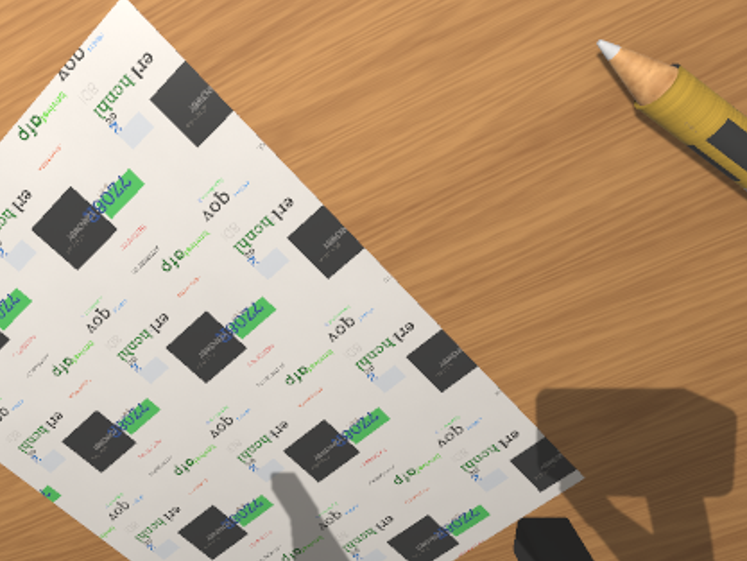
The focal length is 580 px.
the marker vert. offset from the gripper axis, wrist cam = up by 2.1 inches
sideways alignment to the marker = right by 6.7 inches
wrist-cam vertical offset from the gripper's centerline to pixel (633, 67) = up by 3.2 inches
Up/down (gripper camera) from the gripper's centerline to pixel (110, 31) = up
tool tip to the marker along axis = 4.9 inches
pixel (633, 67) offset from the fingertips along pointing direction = 5.1 inches
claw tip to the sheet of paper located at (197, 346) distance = 6.4 inches
